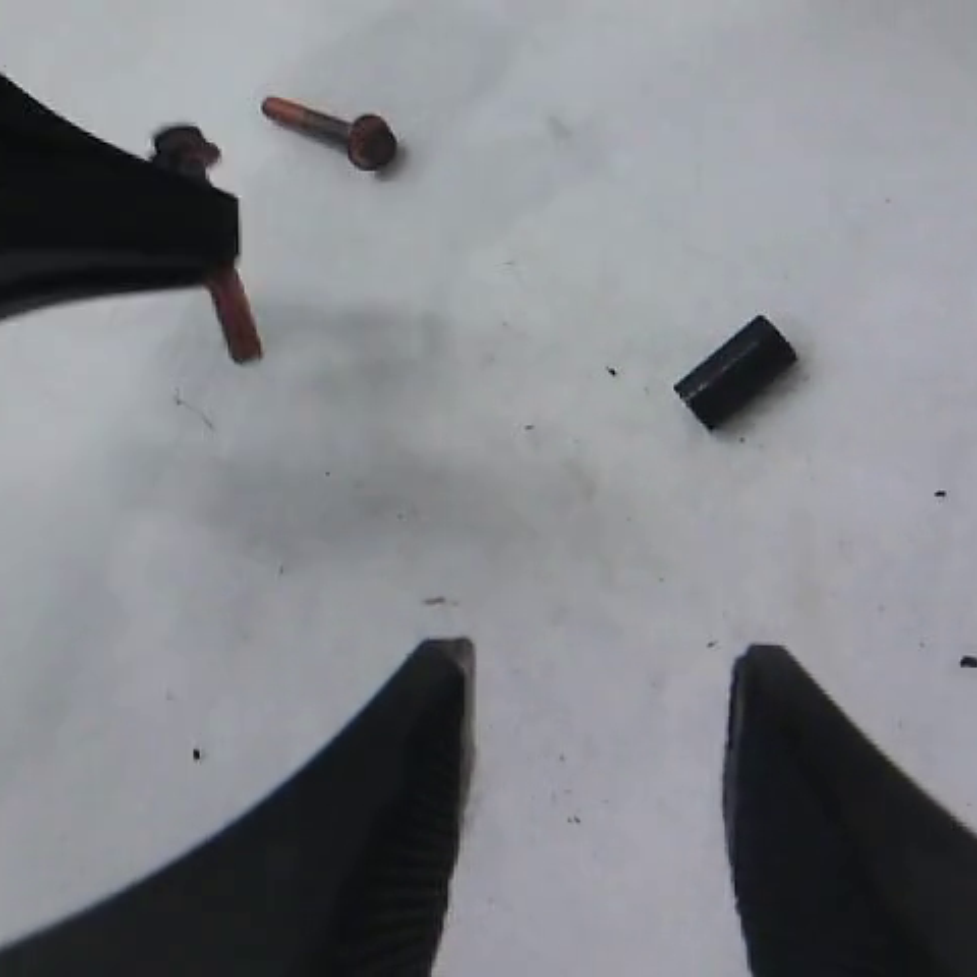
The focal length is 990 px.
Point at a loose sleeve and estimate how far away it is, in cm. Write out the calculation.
Pixel: (735, 369)
Opposite edges: (692, 410), (783, 334)
Size in the image = √((783 - 692)² + (410 - 334)²) = 119 px
Real size ≈ 3.3 cm
Depth = focal length · real size / size in the image = 990 · 3.3 / 119 = 27.5 cm
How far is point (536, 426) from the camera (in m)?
0.316
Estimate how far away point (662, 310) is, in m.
0.313
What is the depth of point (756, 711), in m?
0.104
